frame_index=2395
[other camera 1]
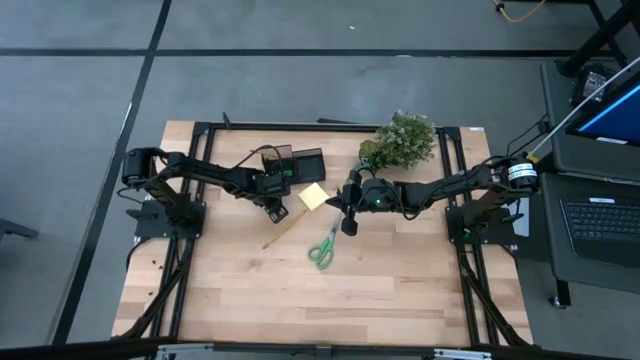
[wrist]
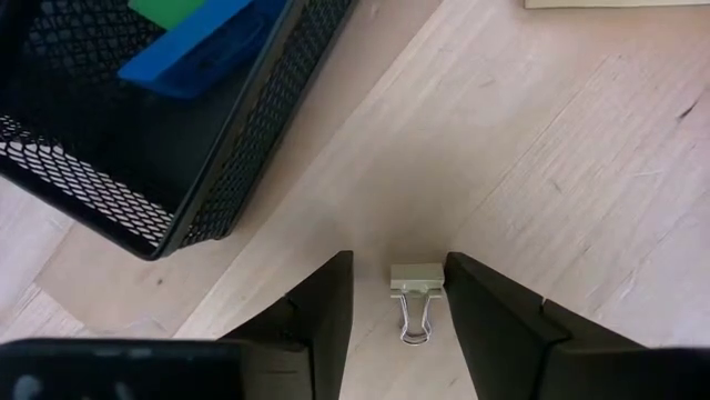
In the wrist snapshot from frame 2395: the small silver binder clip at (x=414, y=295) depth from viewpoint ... 0.105 m
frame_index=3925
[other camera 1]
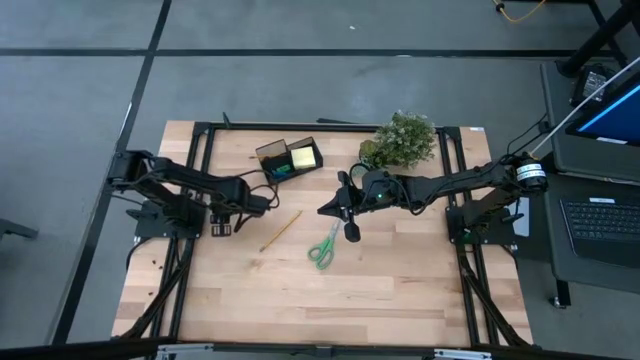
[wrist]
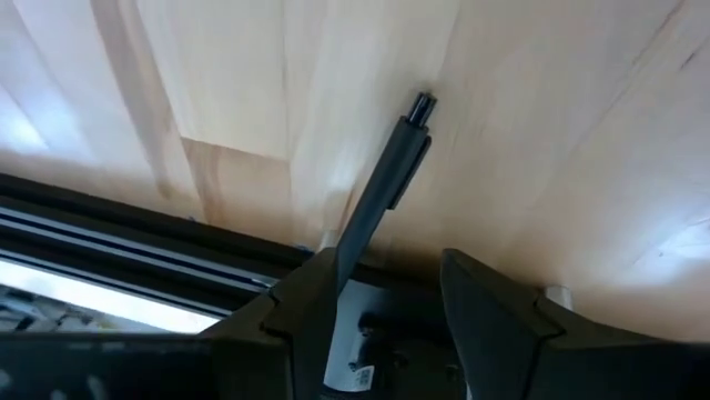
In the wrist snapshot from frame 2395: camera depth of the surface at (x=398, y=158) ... 0.102 m
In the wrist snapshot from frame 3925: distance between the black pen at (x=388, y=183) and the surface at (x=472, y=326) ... 0.058 m
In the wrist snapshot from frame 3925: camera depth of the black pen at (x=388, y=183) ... 0.126 m
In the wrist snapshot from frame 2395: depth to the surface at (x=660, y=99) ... 0.097 m
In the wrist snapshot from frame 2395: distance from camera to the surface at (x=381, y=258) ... 0.105 m
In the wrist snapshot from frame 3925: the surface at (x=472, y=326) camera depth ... 0.083 m
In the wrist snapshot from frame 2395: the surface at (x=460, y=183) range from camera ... 0.102 m
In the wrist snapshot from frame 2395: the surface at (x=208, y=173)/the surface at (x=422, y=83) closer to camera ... the surface at (x=208, y=173)
